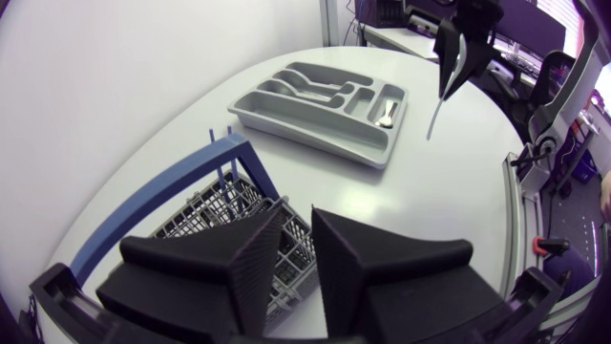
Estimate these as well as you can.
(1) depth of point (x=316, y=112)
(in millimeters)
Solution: Roughly 445 mm from the viewpoint.
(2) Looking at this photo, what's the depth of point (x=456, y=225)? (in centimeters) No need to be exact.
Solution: 26 cm or so.
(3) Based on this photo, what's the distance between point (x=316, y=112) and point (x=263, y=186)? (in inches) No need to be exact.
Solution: roughly 12 in
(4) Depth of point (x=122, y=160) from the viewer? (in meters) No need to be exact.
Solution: It's roughly 0.49 m from the lens.
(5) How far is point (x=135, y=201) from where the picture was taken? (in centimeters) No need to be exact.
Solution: It's 10 cm away.
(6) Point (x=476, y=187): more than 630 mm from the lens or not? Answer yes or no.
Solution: no
